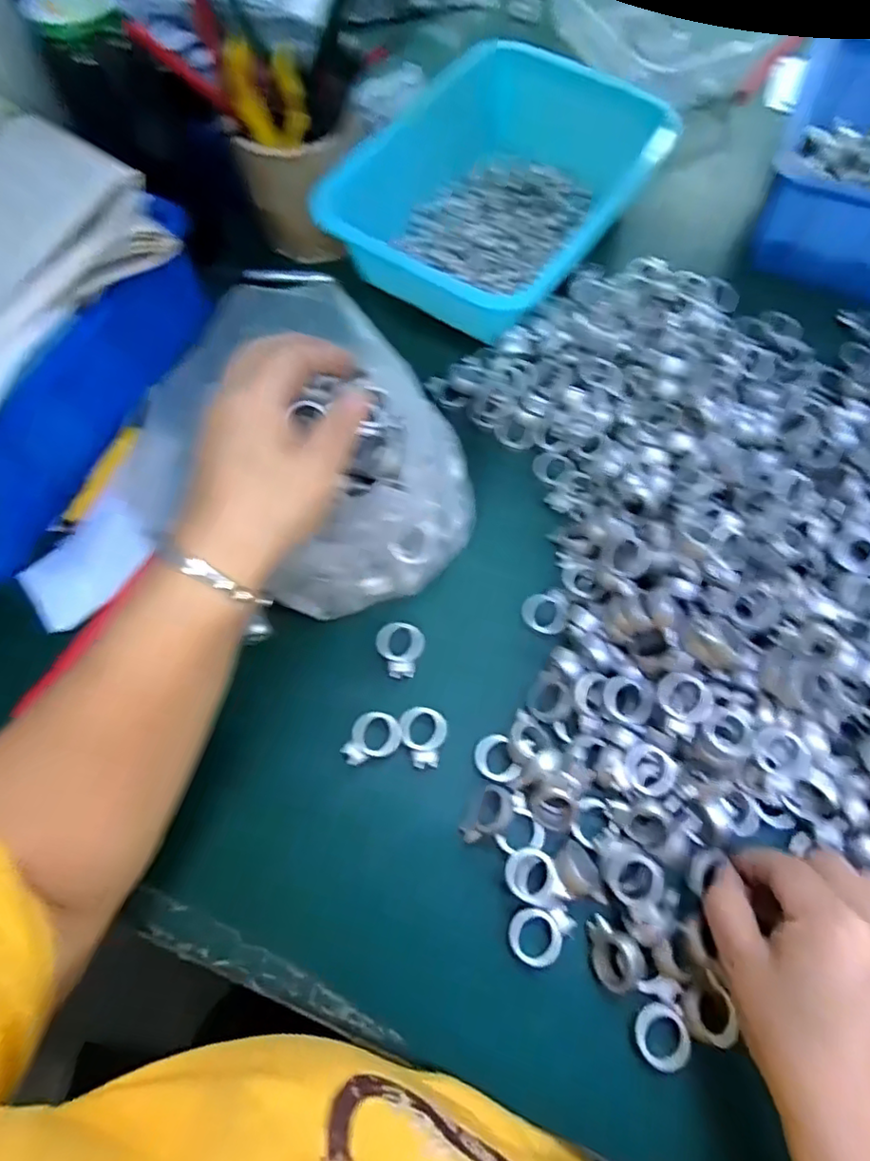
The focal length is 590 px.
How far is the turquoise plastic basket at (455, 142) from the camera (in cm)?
48.1
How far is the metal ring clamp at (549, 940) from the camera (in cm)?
31.7
